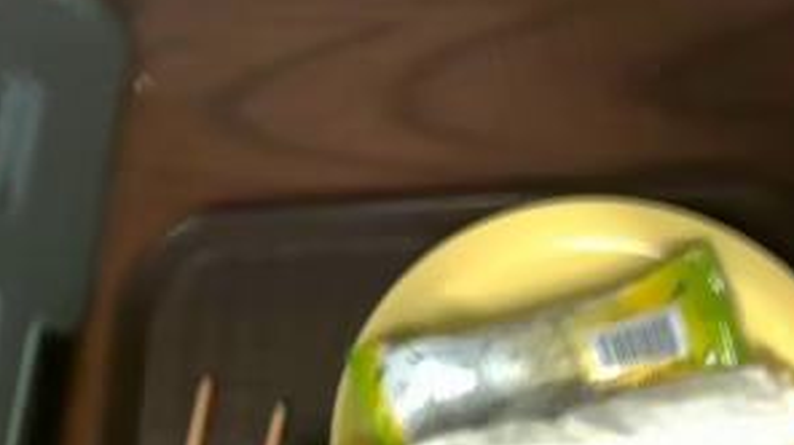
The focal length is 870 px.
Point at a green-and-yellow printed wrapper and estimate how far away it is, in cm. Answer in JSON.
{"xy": [653, 331], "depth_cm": 30.4}
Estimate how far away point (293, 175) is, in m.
0.398
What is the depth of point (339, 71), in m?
0.406
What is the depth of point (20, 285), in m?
0.375
